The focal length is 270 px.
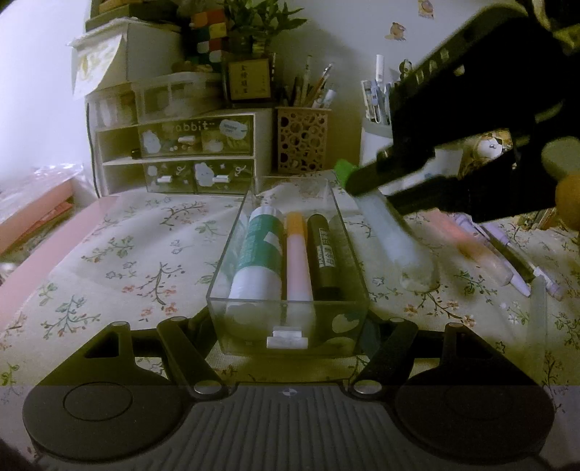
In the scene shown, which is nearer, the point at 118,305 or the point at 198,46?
the point at 118,305

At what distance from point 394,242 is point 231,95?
0.301m

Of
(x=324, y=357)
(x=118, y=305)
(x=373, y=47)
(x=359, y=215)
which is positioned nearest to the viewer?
(x=324, y=357)

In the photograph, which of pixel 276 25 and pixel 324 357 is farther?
pixel 276 25

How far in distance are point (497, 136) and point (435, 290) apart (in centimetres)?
34.0

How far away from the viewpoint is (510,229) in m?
0.267

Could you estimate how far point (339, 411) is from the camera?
5.2 centimetres

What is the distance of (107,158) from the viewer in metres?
0.295

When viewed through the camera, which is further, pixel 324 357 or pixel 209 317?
pixel 324 357

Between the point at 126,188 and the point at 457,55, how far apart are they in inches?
15.21

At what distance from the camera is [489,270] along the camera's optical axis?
199mm

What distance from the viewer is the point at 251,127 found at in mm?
262

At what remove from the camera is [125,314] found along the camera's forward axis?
15.2 centimetres

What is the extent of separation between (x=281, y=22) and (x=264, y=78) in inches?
4.01

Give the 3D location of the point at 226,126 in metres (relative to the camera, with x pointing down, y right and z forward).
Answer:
(-0.125, -0.068, 0.263)

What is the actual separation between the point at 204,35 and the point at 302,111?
182 mm

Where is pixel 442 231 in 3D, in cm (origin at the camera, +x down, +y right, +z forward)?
(-1.5, 16.0, 25.6)

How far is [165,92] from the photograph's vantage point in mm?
231

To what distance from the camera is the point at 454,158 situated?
0.270 m

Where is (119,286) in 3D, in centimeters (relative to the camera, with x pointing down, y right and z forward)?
(3.0, -12.8, 17.3)

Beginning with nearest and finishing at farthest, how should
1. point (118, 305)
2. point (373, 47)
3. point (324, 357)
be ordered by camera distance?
point (324, 357), point (118, 305), point (373, 47)

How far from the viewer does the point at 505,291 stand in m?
0.175

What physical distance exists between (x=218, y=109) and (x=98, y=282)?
245 millimetres
